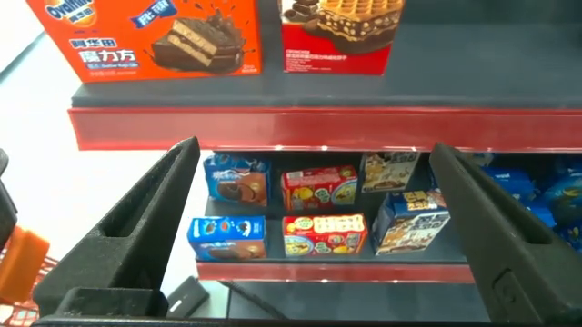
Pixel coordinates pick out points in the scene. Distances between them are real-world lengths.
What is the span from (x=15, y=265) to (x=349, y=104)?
438 mm

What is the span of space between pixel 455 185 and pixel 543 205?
59.9 cm

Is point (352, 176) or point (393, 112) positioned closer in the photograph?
point (393, 112)

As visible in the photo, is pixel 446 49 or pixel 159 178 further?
pixel 446 49

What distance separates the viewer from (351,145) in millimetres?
282

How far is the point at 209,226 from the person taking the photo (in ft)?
1.95

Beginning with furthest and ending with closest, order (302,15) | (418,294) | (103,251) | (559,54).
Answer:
(418,294) > (559,54) > (302,15) > (103,251)

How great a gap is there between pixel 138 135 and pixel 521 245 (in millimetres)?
299

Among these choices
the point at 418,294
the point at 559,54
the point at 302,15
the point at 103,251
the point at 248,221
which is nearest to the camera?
the point at 103,251

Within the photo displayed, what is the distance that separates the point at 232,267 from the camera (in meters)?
0.63

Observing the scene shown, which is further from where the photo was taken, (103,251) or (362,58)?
(362,58)

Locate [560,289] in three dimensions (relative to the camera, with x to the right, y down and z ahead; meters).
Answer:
(0.058, 0.027, 0.064)

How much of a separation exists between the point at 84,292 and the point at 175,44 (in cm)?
24.4

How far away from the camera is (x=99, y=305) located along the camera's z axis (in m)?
0.07

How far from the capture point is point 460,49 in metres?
0.32

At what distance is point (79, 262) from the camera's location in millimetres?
73

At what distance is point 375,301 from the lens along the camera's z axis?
0.98m

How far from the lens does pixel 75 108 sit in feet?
0.91

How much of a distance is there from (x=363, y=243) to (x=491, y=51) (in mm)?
398

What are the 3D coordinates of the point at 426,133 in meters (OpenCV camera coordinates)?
(0.125, -0.030, 0.275)

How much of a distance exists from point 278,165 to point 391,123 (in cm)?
45.3

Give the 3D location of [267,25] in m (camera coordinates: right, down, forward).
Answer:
(-0.027, -0.162, 0.342)

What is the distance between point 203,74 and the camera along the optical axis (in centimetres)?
28.7
